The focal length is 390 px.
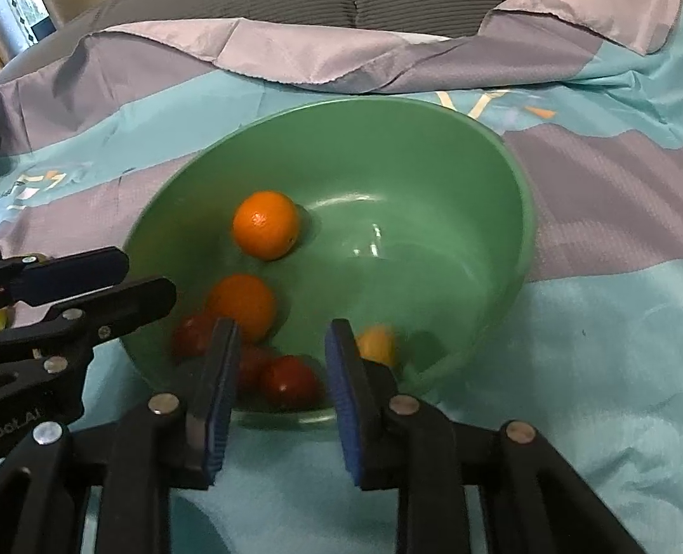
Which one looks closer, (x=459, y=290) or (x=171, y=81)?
(x=459, y=290)

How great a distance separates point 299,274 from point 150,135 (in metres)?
0.34

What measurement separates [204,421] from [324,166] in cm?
21.3

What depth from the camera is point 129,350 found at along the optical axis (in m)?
0.14

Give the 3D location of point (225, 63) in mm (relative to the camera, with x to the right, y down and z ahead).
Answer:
(-148, -281, 440)

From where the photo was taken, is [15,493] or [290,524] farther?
[290,524]

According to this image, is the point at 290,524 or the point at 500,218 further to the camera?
the point at 500,218

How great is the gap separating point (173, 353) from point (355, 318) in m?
0.10

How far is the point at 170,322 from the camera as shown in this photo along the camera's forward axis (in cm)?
19.0

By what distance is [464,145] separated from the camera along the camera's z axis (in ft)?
0.64

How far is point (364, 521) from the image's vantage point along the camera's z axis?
0.15m

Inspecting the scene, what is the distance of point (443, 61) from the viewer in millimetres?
348

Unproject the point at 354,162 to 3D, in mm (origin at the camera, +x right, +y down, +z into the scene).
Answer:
(10, -76, 253)

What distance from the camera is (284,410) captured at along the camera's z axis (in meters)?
0.18

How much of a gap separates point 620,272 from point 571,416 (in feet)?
0.34

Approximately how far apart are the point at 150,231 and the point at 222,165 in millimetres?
67

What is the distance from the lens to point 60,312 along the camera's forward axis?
10.2cm

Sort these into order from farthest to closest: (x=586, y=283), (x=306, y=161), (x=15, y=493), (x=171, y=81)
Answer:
(x=171, y=81) → (x=306, y=161) → (x=586, y=283) → (x=15, y=493)

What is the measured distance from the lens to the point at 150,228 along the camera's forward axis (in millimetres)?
203

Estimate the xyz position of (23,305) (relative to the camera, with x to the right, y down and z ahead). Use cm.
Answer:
(-30.1, 3.8, 28.2)

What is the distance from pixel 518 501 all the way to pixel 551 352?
0.496 feet

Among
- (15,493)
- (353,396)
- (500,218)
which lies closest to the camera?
(15,493)

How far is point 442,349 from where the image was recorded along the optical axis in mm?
195
